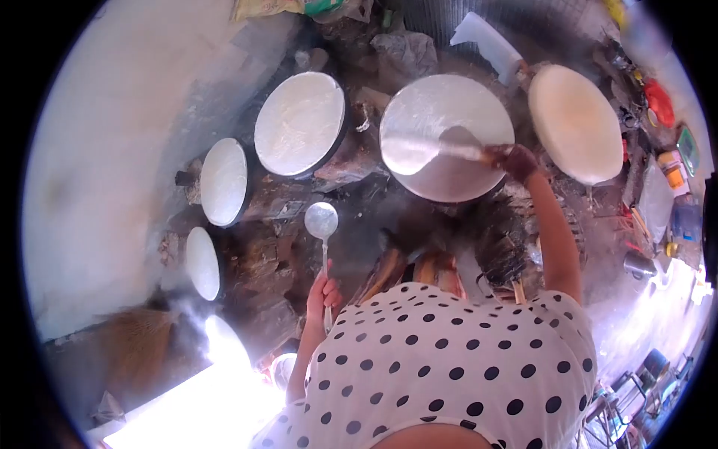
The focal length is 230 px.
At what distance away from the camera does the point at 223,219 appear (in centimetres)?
80.9

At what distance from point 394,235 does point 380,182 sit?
345mm

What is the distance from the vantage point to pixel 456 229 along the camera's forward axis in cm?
125.7

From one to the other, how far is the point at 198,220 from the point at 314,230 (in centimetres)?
122.4

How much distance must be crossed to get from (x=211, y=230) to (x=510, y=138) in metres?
1.29

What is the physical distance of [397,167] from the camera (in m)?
0.59

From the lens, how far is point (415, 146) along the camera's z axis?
57.1 cm

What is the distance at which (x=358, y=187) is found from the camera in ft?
4.94

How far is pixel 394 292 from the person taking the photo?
44.4cm

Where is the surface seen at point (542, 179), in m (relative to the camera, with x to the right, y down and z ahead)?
(0.352, -0.105, 0.368)

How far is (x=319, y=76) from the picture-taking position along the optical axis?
626 mm

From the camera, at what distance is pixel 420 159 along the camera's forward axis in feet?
1.87

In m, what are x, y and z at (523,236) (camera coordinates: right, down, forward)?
(0.448, 0.017, 0.569)

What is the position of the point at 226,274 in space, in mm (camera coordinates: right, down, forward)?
(-724, 219, 958)

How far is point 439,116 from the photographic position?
21.34 inches

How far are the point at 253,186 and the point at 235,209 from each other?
0.379 feet

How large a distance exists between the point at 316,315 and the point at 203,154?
1.33m
